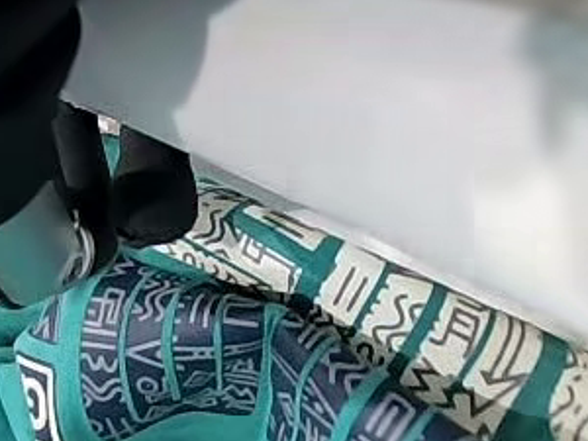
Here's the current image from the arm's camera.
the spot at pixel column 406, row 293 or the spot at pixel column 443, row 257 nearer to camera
spot at pixel column 443, row 257
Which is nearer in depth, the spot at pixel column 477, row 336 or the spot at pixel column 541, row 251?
spot at pixel column 541, row 251
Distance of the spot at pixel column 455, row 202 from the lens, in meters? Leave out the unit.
0.070
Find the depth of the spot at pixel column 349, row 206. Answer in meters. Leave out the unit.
0.075
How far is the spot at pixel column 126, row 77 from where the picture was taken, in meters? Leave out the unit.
0.086
